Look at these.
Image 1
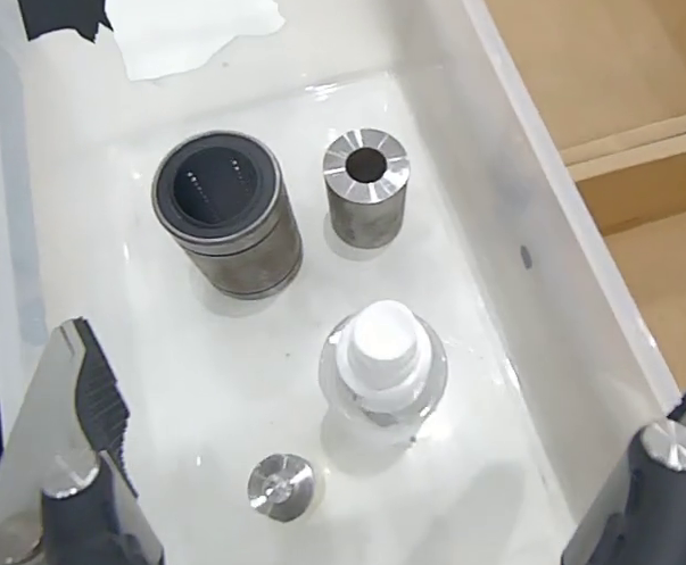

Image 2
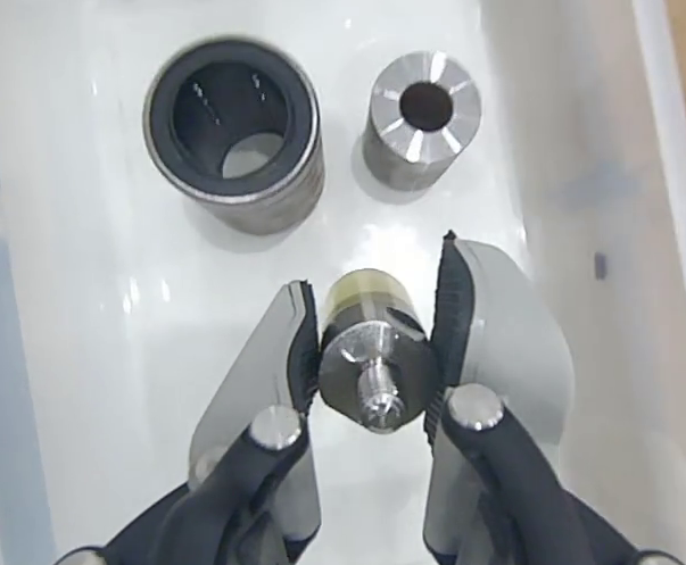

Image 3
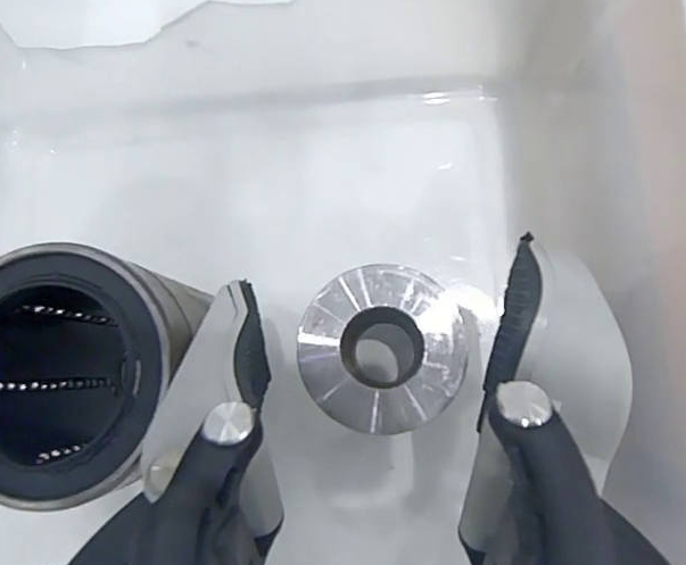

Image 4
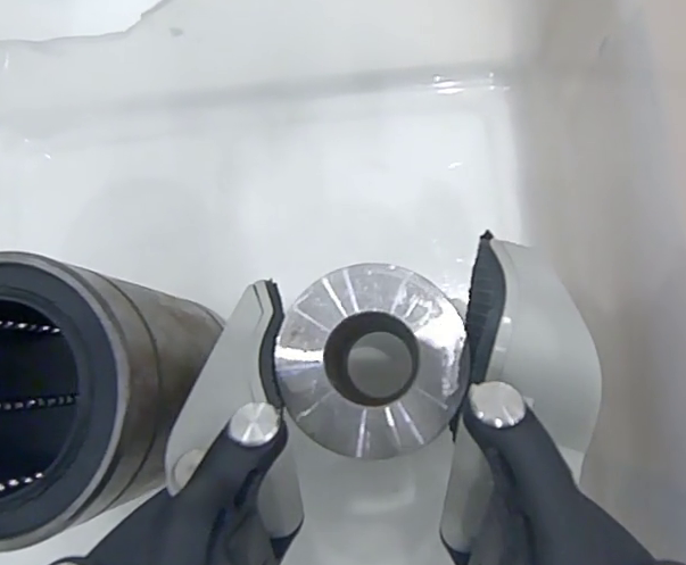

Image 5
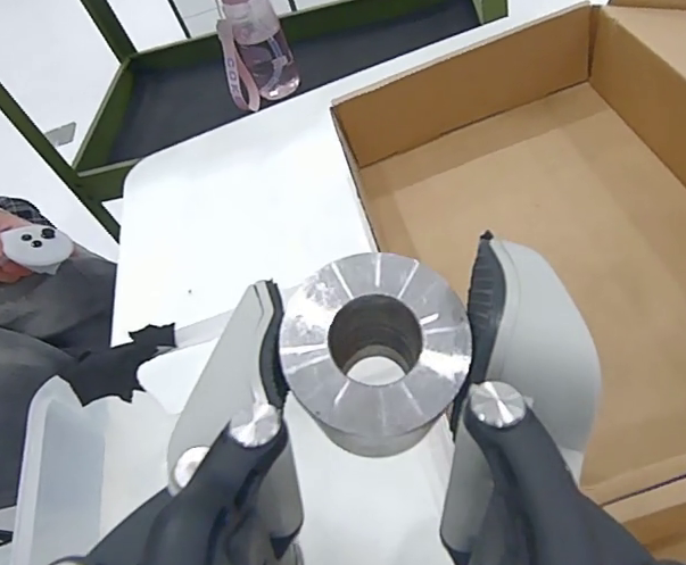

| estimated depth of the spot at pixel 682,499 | 19 cm |
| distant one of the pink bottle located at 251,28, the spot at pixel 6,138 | the spot at pixel 6,138 |
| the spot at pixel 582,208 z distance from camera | 36 cm |
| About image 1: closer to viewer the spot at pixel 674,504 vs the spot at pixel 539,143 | the spot at pixel 674,504 |
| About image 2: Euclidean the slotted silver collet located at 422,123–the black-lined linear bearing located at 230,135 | 8 cm |
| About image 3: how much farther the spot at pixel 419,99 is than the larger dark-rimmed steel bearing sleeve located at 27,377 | 6 cm |
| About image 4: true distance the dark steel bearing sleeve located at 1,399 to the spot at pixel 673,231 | 13 cm |
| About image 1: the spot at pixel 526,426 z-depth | 25 cm |
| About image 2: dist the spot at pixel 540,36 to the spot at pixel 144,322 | 19 cm |
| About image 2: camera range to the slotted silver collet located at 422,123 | 19 cm |
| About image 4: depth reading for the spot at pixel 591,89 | 11 cm |
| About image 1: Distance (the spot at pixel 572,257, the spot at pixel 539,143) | 4 cm |
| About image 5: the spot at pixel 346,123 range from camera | 42 cm |
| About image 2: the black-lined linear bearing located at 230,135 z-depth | 22 cm |
